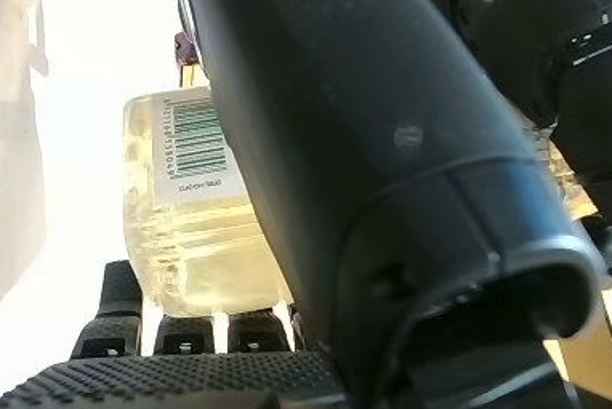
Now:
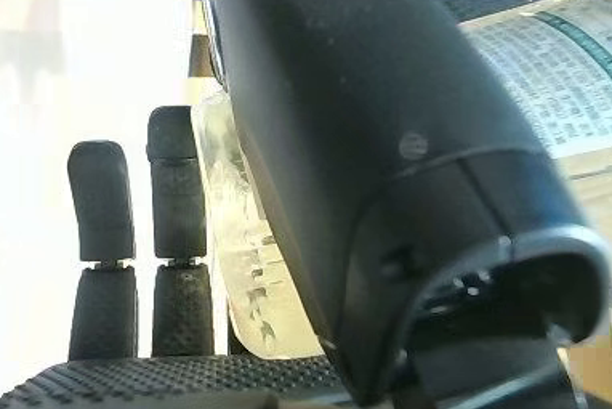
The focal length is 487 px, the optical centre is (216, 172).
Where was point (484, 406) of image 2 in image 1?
on the gripper
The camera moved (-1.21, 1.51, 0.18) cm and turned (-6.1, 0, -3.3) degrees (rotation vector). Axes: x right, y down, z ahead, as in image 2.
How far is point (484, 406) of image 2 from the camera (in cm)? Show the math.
In image 1: it moves with the camera, so can't triangulate
Depth by eye ≈ 4.8 cm
